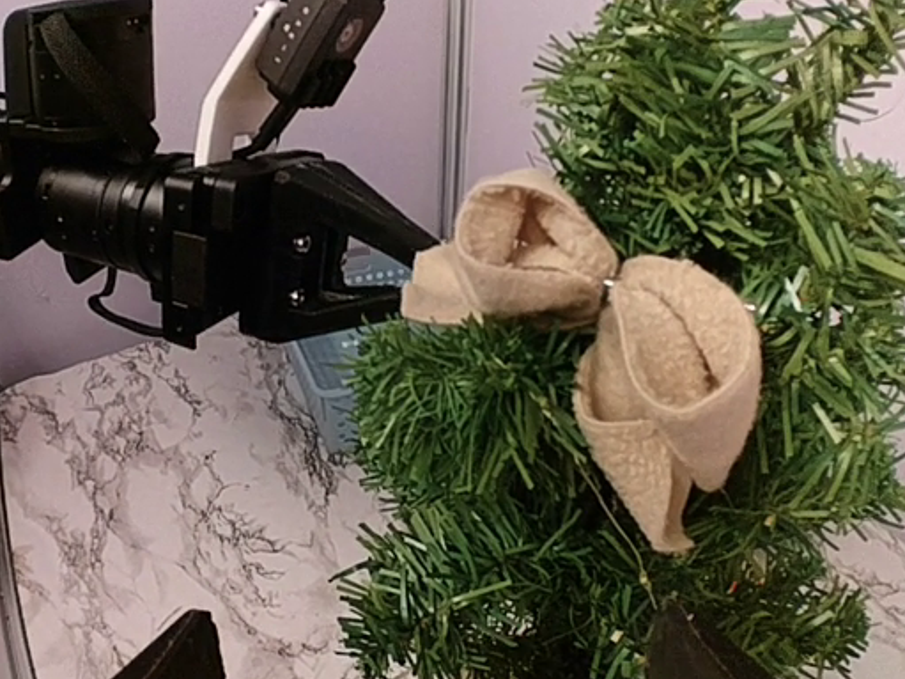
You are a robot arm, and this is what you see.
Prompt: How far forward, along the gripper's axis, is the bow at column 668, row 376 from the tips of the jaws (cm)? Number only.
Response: 4.0

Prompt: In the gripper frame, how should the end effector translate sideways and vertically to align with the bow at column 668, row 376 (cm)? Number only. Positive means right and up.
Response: (4.7, 2.9)

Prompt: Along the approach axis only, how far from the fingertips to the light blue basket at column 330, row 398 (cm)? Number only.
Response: 39.5

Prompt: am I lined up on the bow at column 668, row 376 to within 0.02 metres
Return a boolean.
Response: False

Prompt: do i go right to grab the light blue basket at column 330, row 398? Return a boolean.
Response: False

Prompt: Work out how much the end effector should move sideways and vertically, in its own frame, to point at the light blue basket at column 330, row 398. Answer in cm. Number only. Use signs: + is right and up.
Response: (-8.8, -19.4)

